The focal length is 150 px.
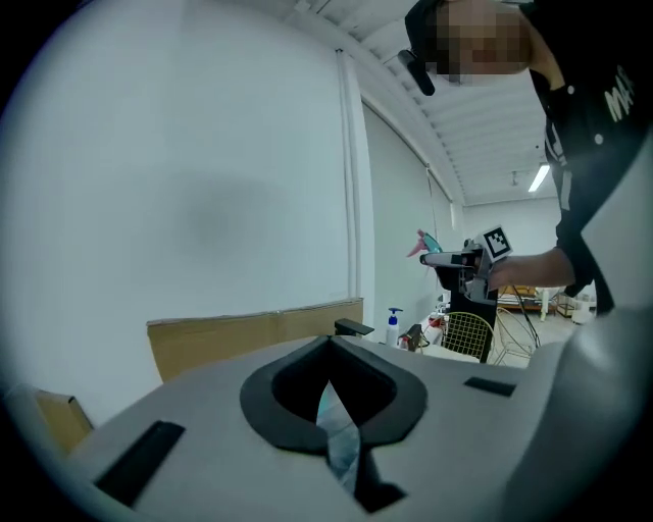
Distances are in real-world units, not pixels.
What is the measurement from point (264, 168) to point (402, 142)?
1827mm

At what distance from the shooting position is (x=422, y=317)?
1.556 meters

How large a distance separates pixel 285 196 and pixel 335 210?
0.188 m

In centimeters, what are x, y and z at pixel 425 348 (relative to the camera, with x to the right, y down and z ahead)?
(78.0, 70.2, 98.5)

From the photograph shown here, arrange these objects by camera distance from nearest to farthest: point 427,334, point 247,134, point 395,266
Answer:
point 247,134
point 395,266
point 427,334

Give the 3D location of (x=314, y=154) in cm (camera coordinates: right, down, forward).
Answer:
(-4.2, -36.7, 47.6)

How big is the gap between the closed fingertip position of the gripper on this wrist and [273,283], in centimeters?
31.4

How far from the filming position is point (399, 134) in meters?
1.336

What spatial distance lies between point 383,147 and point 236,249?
55.24 inches

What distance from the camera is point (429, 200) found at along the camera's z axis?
1.782 m

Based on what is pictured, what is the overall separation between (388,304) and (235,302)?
100.9cm

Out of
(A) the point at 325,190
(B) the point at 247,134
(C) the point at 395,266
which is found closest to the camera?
(B) the point at 247,134

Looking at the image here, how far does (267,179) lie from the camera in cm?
37.9

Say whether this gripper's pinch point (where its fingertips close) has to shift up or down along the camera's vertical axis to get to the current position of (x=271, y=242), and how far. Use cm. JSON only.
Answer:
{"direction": "up", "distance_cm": 9.8}

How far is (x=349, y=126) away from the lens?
58.0 cm

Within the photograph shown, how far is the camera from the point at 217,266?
0.307m

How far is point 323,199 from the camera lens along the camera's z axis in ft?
1.630

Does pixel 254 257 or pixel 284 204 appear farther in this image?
pixel 284 204

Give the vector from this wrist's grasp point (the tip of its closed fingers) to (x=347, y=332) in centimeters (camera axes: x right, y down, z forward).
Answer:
(4.4, 13.2, 25.1)

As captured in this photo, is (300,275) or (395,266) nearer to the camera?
(300,275)

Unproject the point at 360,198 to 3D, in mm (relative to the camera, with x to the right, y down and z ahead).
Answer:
(132, -237, 566)

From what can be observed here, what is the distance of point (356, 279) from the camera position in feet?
1.824

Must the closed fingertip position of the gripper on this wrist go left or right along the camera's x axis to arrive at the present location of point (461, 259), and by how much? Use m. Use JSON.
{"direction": "right", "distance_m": 0.250}

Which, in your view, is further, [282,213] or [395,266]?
[395,266]

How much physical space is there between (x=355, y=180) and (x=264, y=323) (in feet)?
1.924

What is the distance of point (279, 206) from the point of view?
0.401 meters

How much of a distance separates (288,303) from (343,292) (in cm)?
20.8
